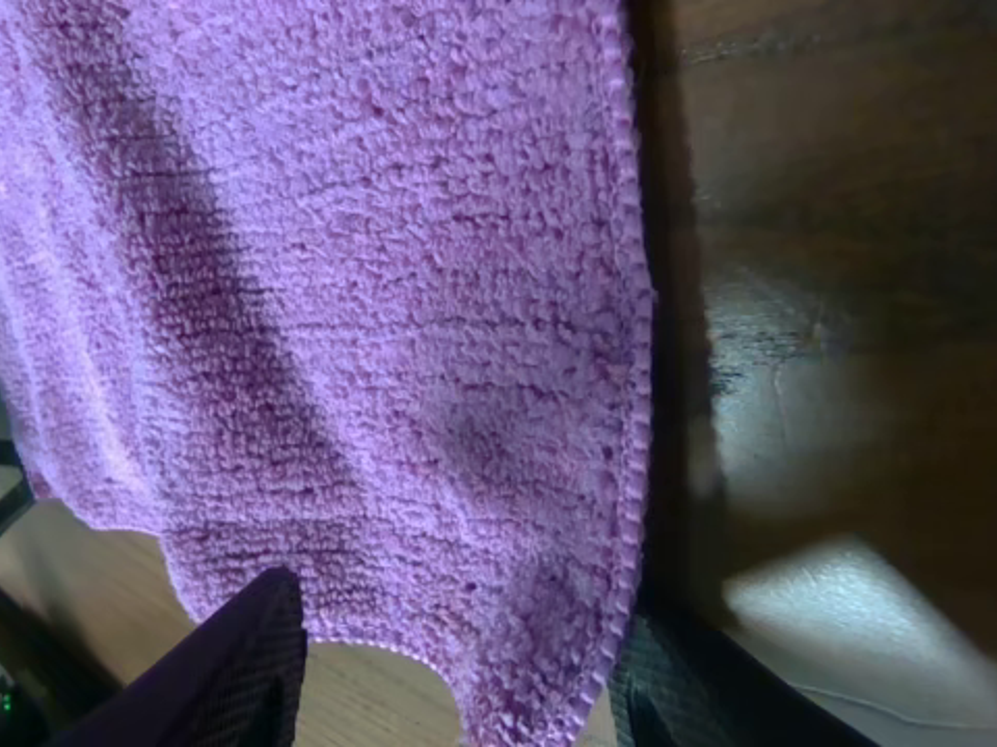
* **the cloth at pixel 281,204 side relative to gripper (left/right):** Left
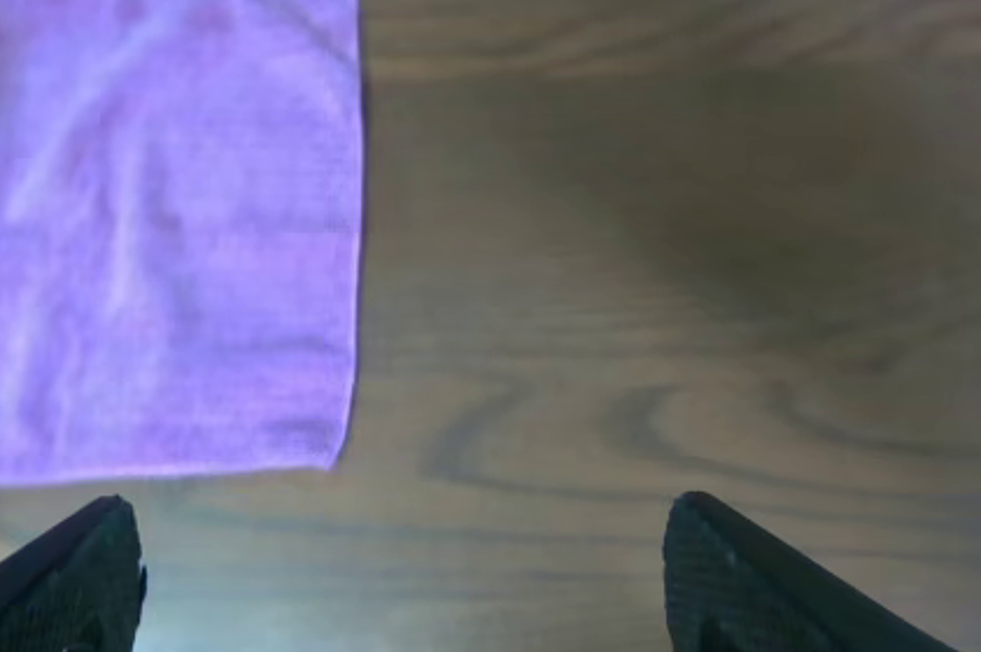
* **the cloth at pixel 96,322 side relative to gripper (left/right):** Left
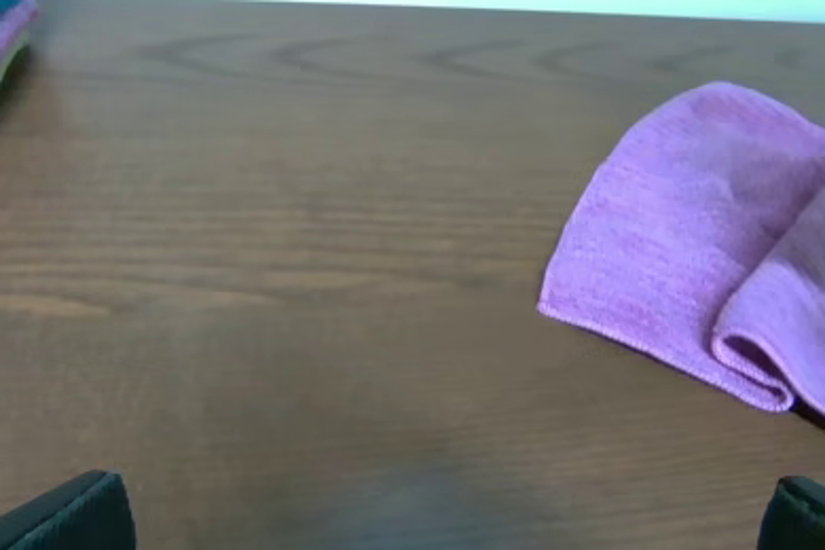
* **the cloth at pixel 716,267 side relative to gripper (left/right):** Right
